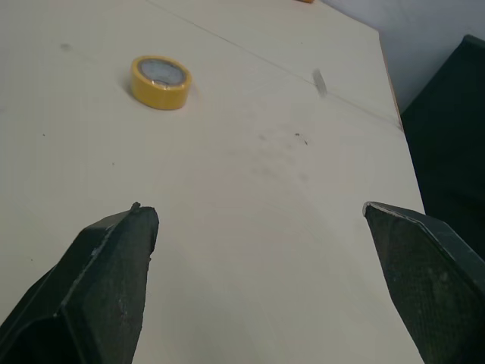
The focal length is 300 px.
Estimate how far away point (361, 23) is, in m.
0.669
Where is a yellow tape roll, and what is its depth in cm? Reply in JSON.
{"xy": [161, 80], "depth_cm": 23.4}
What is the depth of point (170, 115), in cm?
23.5
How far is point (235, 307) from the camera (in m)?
0.140
